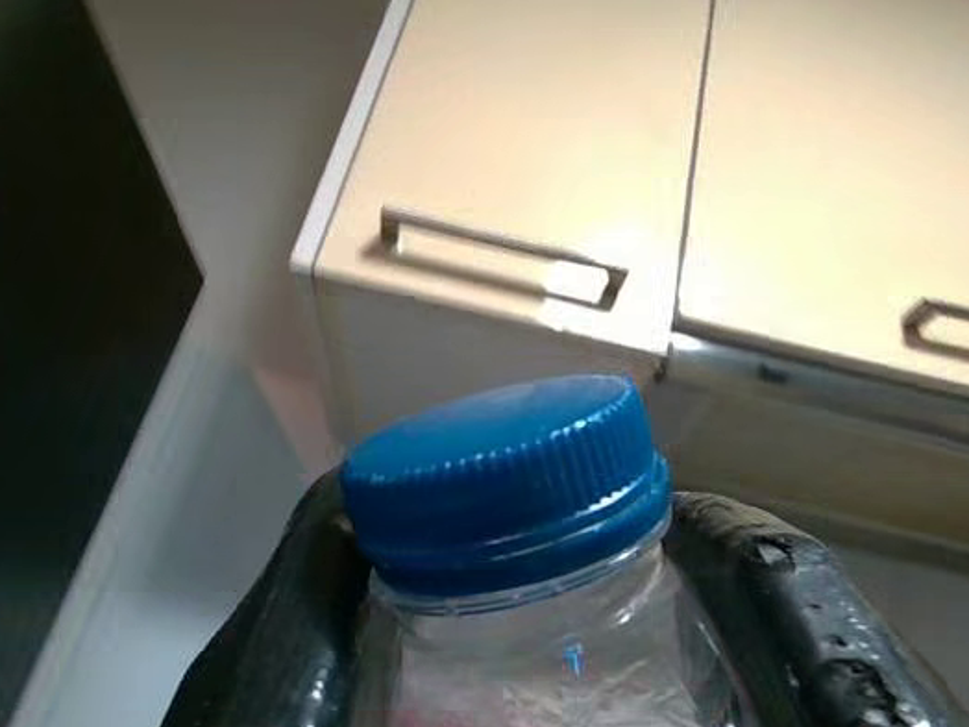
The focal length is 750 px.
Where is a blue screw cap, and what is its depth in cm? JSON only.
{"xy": [502, 481], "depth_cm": 6.3}
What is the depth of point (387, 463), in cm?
7.0
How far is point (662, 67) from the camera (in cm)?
64.4
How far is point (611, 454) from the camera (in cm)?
6.6
